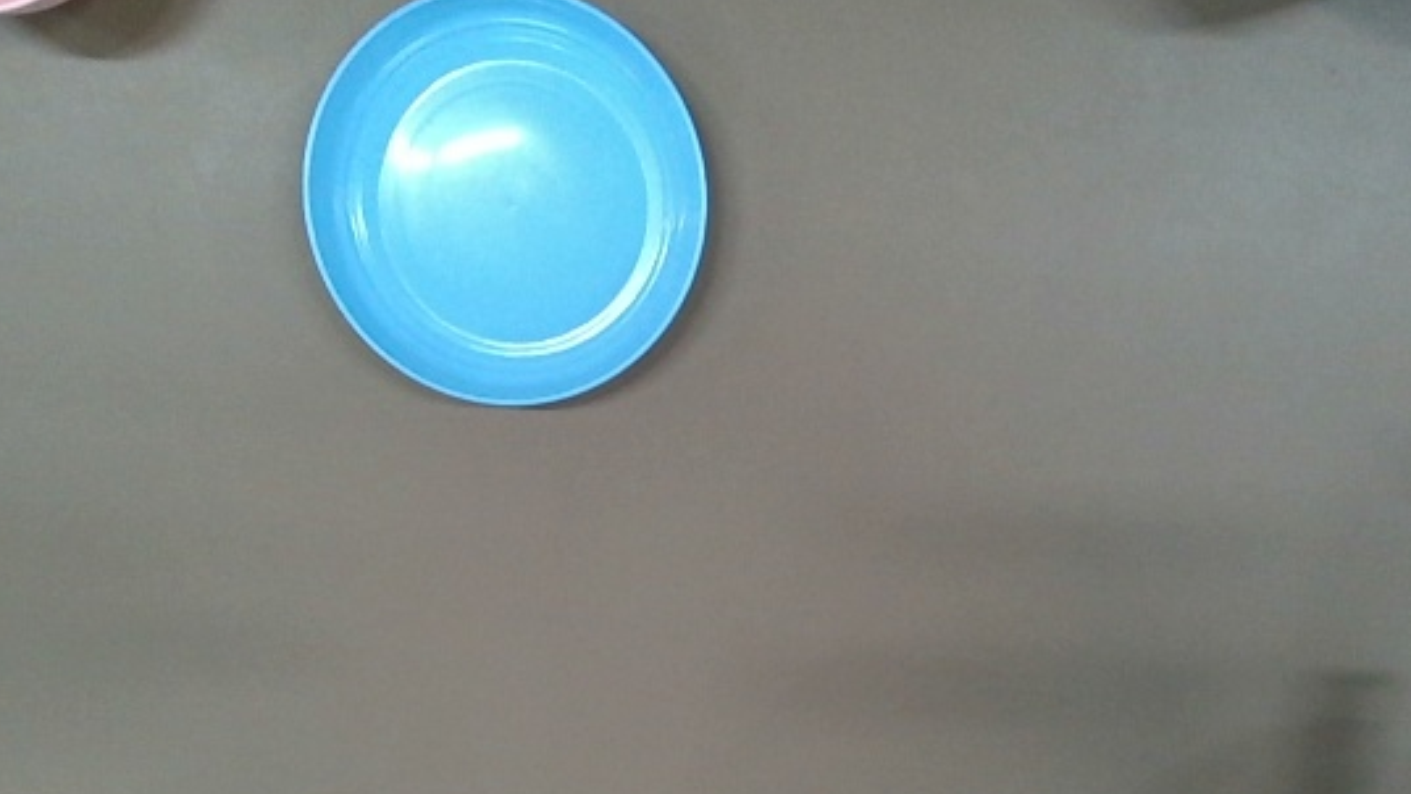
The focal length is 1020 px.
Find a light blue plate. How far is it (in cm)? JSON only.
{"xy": [503, 193], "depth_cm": 51.1}
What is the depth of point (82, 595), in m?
0.57
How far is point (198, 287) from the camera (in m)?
0.53
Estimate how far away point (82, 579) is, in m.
0.57
